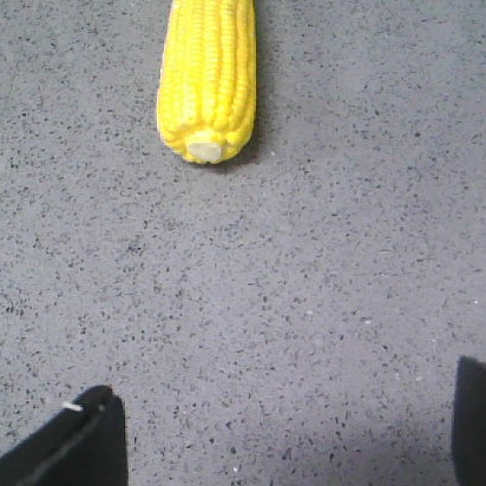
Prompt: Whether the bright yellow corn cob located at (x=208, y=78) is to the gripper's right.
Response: Nope.

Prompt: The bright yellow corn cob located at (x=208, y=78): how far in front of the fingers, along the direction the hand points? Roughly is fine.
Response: ~21cm.

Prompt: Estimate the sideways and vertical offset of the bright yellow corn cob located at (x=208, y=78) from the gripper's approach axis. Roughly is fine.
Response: 4cm left, then 6cm up.

